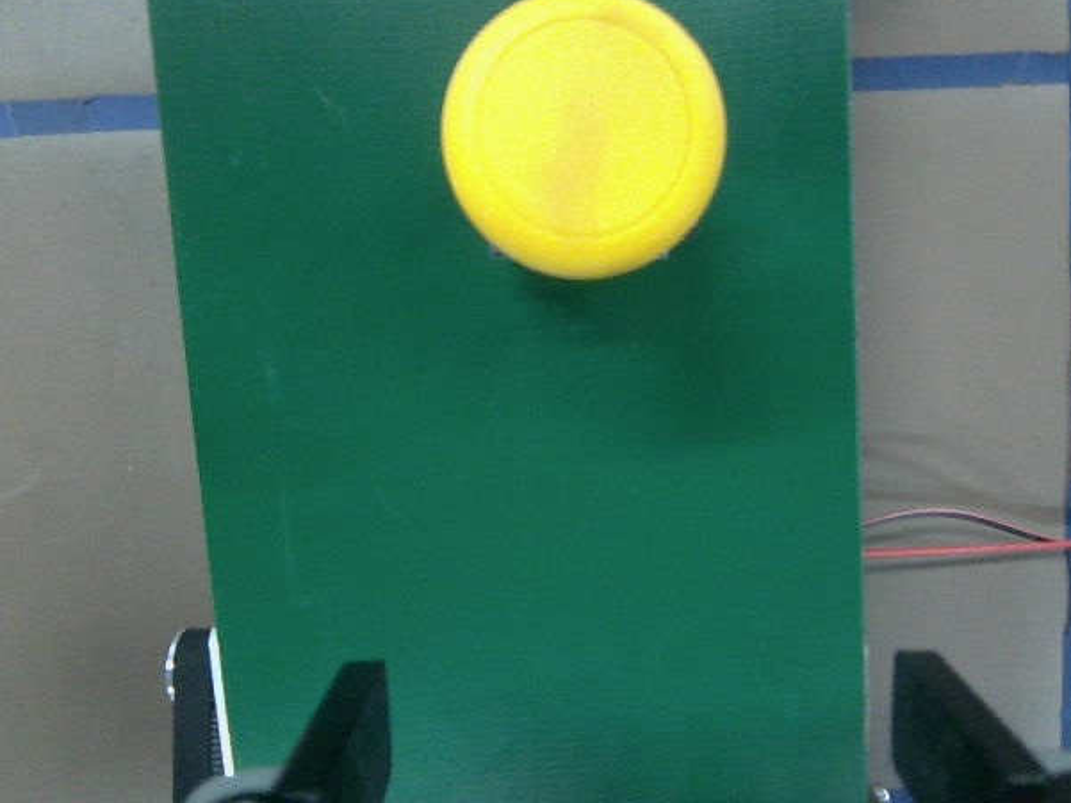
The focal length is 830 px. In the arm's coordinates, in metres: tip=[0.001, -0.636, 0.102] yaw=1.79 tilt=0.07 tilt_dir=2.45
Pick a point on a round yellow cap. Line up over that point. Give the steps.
Round yellow cap: pixel (583, 118)
Going straight down, the gripper lands at: (618, 617)
Gap right in the picture ≈ -0.009 m
Gap up in the picture ≈ 0.101 m
Picture right, in the arm's axes = (cos(yaw), sin(yaw)) = (cos(1.79), sin(1.79)) = (-0.217, 0.976)
Picture up, in the arm's axes = (-sin(yaw), cos(yaw)) = (-0.976, -0.217)
Move = gap right × picture right + gap up × picture up = -0.009 × (-0.217, 0.976) + 0.101 × (-0.976, -0.217) = (-0.097, -0.031) m
Goal = tip + move = (0.001, -0.636) + (-0.097, -0.031) = (-0.096, -0.667) m
Length of the move = √((-0.097)² + (-0.031)²) = 0.102 m
Already lined up (within 0.02 m)? 0.102 ≥ 0.02, so no
